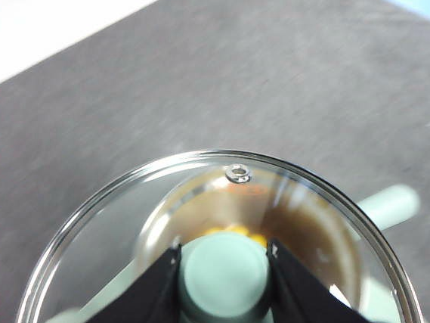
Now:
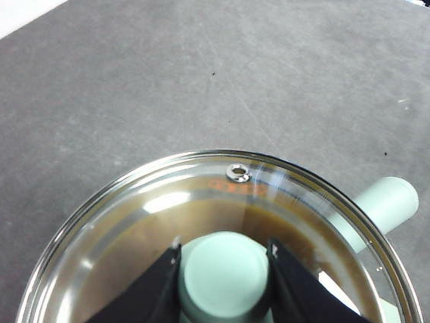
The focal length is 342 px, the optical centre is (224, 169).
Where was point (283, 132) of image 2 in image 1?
[318, 139]
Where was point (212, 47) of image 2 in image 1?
[267, 57]
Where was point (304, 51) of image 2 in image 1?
[349, 69]
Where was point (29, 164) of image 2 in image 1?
[112, 140]
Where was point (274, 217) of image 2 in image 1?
moved
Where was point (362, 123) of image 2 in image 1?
[391, 140]
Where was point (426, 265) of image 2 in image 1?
[425, 266]
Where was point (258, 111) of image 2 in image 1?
[299, 118]
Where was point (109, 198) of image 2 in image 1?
moved
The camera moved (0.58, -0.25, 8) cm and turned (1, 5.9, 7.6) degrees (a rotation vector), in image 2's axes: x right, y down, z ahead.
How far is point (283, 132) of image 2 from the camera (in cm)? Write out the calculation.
Match in image 1: (318, 139)
Lens distortion: small
With the camera's turn undone = (318, 139) rotated by (-1, -5.9, -7.6) degrees = (277, 136)
Shift in x = 277 - 283 = -6 px, too small to triangulate
Estimated depth ≈ 41.8 cm
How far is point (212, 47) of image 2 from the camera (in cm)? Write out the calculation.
Match in image 1: (267, 57)
Lens distortion: small
With the camera's turn undone = (267, 57) rotated by (-1, -5.9, -7.6) degrees = (217, 62)
Shift in y = 62 - 47 = 15 px
Pixels from centre = 62 - 169 = -107 px
Depth = (focal length * move down - pixels from centre * move ahead) / shift = (342 * (-0.25) - (-107) * 8) / 15 = (-85.5 - (-856)) / 15 = 770.5 / 15 = 51.4 cm
